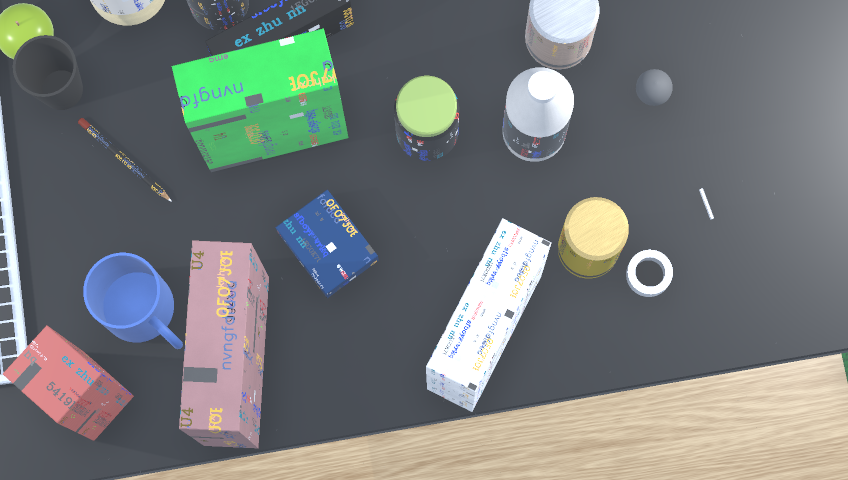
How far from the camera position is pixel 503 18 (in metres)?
2.194

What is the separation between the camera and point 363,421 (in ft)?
6.934

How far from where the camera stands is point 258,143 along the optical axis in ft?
6.869

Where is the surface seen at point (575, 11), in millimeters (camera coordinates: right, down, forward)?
(159, -240, 2080)

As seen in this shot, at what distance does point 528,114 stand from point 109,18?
49.5 centimetres

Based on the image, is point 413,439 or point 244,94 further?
point 413,439

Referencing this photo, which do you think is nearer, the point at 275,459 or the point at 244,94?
the point at 244,94

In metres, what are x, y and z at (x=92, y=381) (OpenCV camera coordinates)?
(-0.320, 0.137, 1.915)

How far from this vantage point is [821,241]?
2.145 m

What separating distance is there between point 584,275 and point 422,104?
0.842ft

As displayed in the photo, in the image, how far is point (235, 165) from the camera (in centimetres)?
216.1

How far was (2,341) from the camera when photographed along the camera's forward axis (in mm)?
2115

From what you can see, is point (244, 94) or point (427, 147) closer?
point (244, 94)

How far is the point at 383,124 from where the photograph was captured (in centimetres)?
217.3

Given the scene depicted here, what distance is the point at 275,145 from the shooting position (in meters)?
2.120

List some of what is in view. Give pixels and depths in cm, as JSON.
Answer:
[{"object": "cup", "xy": [48, 71], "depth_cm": 217.4}, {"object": "can", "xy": [561, 31], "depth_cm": 207.6}]

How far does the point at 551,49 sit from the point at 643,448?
869 millimetres

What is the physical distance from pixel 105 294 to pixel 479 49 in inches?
19.23
